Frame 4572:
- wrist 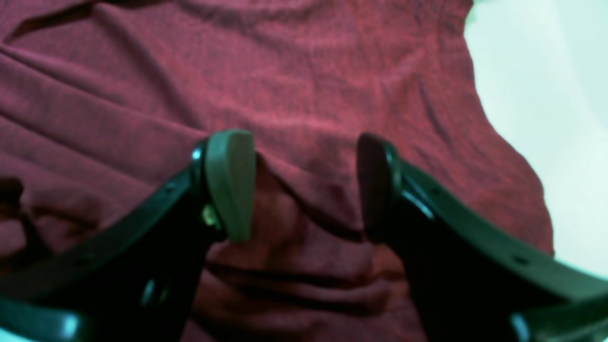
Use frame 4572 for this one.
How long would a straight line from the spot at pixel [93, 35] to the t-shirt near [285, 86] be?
Between the spot at pixel [93, 35] and the t-shirt near [285, 86], the distance is 12.3 cm.
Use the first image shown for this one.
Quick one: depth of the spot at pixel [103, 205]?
Judging by eye, the spot at pixel [103, 205] is 11.2 cm from the camera.
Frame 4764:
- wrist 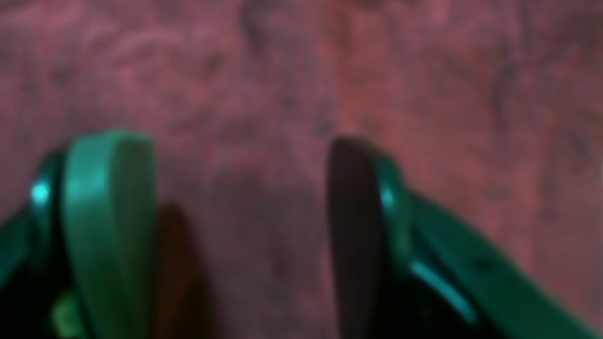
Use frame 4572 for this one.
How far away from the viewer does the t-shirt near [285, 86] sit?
The t-shirt near [285, 86] lies at roughly 13.6 cm from the camera.
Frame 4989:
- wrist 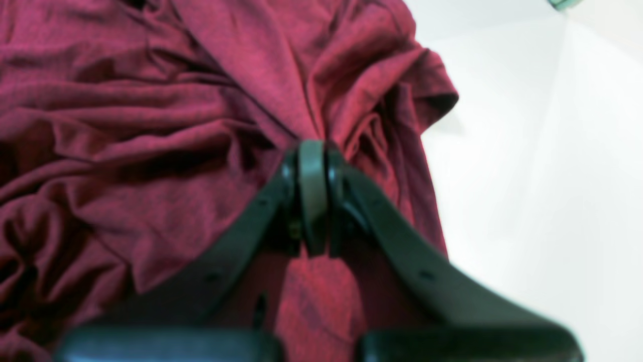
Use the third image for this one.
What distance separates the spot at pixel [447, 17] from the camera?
Judging by eye, the spot at pixel [447, 17] is 24.4 cm from the camera.
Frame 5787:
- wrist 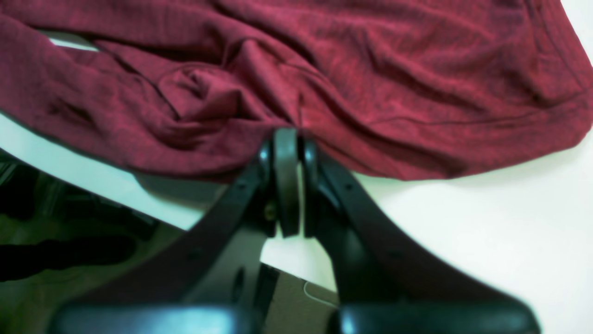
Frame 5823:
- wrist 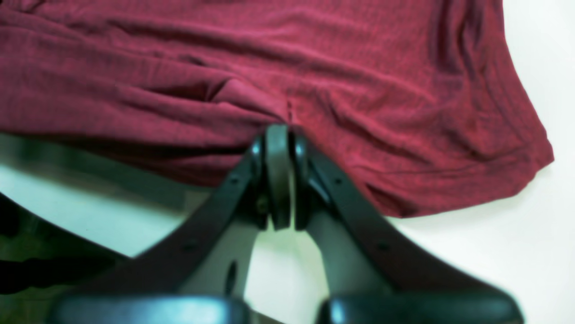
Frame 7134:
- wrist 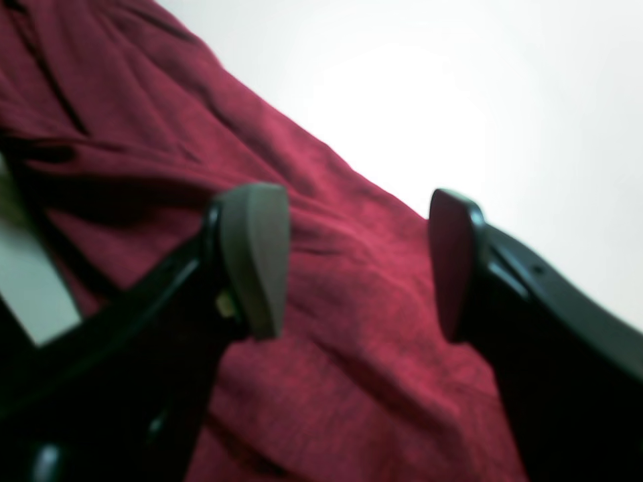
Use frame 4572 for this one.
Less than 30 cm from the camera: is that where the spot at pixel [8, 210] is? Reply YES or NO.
YES.
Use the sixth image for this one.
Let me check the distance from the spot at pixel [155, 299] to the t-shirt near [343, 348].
The spot at pixel [155, 299] and the t-shirt near [343, 348] are 12.1 cm apart.
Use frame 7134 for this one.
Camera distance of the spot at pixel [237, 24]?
From the lens, the spot at pixel [237, 24] is about 28.2 cm away.
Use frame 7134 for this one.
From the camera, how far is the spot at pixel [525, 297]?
In camera coordinates, the spot at pixel [525, 297] has a depth of 6.5 cm.
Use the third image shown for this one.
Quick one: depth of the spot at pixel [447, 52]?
The distance from the camera to the spot at pixel [447, 52] is 23.3 cm.
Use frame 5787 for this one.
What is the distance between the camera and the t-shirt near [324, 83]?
The camera is separated from the t-shirt near [324, 83] by 15.7 cm.
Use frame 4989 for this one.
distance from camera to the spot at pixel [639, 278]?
The camera sees the spot at pixel [639, 278] at a depth of 21.4 cm.
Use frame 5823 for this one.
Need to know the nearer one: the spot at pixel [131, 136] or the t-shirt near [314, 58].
Looking at the spot at pixel [131, 136] and the t-shirt near [314, 58], the camera sits closer to the spot at pixel [131, 136].
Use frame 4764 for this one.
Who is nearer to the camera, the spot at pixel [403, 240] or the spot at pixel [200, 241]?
Between the spot at pixel [403, 240] and the spot at pixel [200, 241], the one closer to the camera is the spot at pixel [403, 240].
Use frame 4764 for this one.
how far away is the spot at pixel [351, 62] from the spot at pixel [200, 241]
The vector from the spot at pixel [200, 241] to the spot at pixel [351, 62] has a length of 5.9 cm.
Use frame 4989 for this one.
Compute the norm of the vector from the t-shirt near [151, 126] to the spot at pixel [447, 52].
The t-shirt near [151, 126] and the spot at pixel [447, 52] are 23.0 cm apart.
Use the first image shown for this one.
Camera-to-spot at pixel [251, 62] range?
The z-distance from the camera to the spot at pixel [251, 62] is 14.5 cm.
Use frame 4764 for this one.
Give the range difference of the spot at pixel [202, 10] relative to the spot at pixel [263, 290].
Measured from the camera, the spot at pixel [202, 10] sits behind the spot at pixel [263, 290] by 2.8 cm.
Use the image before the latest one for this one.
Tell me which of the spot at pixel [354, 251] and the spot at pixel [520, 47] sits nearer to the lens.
Of the spot at pixel [354, 251] and the spot at pixel [520, 47], the shallower in depth is the spot at pixel [354, 251].
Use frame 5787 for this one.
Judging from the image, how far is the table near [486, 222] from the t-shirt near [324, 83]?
The t-shirt near [324, 83] lies at a distance from the table near [486, 222] of about 13.2 cm.
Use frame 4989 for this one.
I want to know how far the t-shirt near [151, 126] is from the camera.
Seen from the camera, the t-shirt near [151, 126] lies at a depth of 15.2 cm.
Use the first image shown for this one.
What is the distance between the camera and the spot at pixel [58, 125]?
The camera's distance to the spot at pixel [58, 125] comes out to 12.4 cm.
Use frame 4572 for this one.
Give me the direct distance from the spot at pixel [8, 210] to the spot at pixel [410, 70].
The real-world distance between the spot at pixel [8, 210] and the spot at pixel [410, 70] is approximately 21.5 cm.
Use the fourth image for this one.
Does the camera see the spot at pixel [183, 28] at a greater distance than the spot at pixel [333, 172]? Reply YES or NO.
YES.
